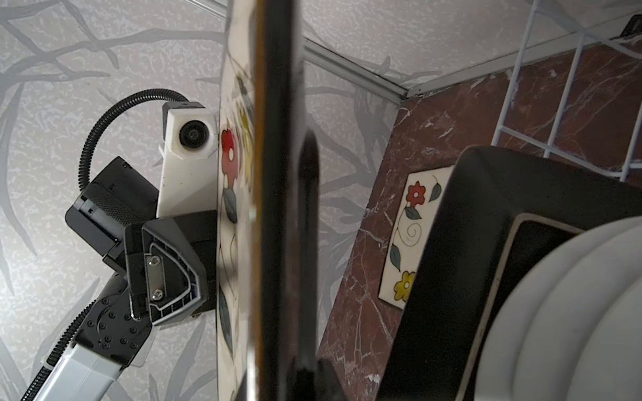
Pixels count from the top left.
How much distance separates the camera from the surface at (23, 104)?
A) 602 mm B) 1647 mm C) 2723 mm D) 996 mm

A)

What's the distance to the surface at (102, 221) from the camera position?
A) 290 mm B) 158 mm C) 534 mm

A)

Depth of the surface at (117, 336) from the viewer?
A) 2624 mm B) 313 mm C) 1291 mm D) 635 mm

B)

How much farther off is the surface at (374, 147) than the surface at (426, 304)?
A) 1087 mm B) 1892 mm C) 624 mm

C)

